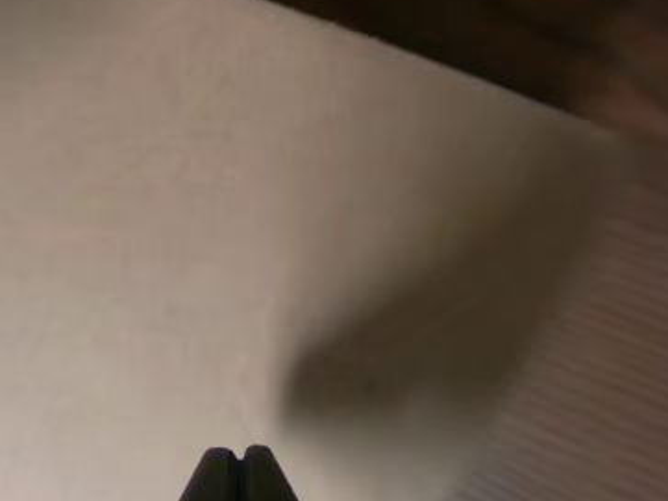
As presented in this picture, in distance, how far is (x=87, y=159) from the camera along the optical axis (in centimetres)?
21.3

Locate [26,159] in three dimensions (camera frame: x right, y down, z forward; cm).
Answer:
(-11.7, -3.5, 21.4)

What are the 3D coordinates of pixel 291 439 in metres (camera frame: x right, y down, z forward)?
(-0.016, 0.070, 0.220)

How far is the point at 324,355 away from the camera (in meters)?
0.21

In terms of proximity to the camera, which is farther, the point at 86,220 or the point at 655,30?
the point at 86,220

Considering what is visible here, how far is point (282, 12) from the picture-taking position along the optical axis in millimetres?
200

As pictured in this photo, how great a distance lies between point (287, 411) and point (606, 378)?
0.10 meters

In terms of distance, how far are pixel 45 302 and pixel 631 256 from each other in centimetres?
20.4

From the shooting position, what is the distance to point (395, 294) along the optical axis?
210 millimetres

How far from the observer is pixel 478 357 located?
21.2 centimetres

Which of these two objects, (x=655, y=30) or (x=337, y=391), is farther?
(x=337, y=391)

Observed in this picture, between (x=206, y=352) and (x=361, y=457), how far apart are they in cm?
6.9

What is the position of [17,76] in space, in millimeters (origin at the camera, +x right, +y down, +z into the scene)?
(-118, -65, 210)

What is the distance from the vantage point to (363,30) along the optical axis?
0.653 ft

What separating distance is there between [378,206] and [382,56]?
0.156 feet

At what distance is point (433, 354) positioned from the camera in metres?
0.21

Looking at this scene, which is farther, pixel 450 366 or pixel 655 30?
pixel 450 366

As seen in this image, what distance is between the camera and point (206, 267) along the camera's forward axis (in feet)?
0.71

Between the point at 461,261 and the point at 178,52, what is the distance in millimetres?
119

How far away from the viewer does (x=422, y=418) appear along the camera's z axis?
219mm

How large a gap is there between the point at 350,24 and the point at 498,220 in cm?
7.9
